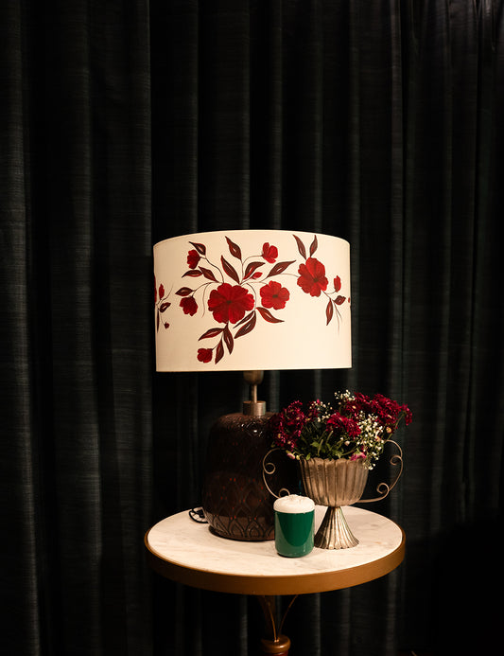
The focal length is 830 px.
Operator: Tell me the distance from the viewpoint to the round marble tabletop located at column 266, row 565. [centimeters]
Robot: 144.2
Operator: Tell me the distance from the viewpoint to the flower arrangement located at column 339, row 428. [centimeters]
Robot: 149.5
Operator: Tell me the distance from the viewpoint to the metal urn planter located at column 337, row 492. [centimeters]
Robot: 150.4
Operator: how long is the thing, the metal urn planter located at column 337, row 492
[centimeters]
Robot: 23.4
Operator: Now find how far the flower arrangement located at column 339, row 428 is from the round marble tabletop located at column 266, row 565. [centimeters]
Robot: 27.4
